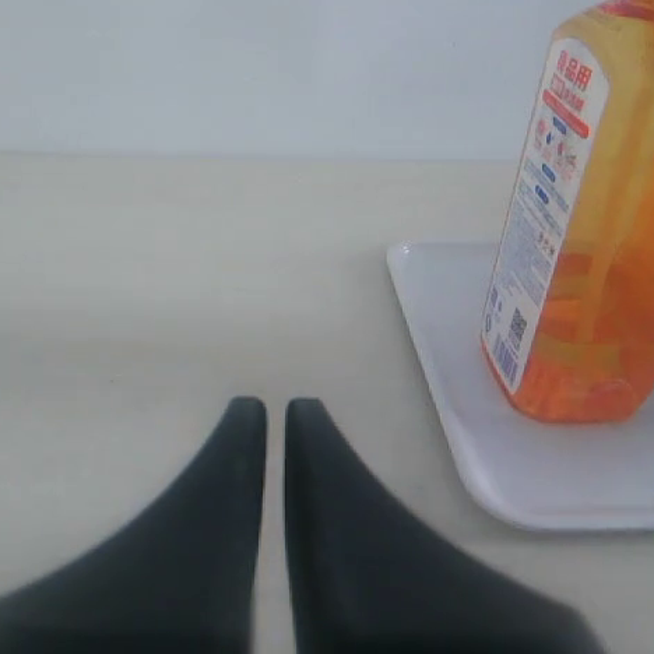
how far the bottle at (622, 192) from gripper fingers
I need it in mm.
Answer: about 244 millimeters
